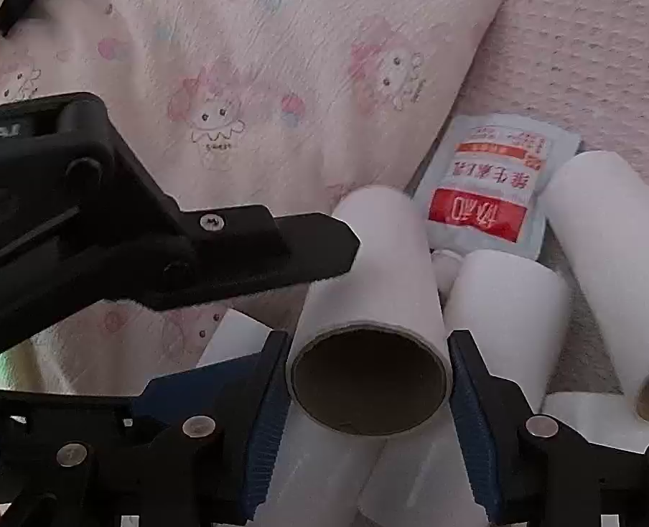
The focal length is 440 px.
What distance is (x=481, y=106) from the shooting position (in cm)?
20.2

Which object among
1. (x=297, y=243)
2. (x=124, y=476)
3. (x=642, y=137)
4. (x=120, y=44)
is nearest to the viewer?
(x=124, y=476)

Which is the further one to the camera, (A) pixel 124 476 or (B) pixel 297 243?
(B) pixel 297 243

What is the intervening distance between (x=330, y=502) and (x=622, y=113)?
194mm

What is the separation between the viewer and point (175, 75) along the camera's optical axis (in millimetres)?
180

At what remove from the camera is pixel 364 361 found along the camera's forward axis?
13.1cm

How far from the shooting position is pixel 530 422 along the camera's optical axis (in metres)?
0.076

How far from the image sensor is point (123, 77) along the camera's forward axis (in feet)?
0.587

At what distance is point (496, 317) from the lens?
0.417ft

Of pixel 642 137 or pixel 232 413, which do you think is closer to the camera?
pixel 232 413

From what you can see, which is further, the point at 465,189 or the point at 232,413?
the point at 465,189

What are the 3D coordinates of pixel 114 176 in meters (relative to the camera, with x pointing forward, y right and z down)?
(0.073, -0.038, -0.015)

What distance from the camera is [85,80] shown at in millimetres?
175

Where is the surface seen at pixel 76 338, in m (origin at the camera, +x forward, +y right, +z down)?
(0.165, -0.104, 0.033)

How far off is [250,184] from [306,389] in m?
0.097

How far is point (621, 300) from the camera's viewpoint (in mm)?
105

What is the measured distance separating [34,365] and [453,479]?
6.78 inches

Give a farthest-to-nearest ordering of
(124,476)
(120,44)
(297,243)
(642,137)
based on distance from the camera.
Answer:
(120,44)
(642,137)
(297,243)
(124,476)

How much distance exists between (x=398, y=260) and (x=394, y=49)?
10.6cm

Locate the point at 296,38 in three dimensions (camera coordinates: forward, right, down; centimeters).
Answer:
(17.8, -1.4, -9.8)

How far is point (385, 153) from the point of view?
0.194 meters

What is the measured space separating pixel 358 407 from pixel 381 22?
158 mm
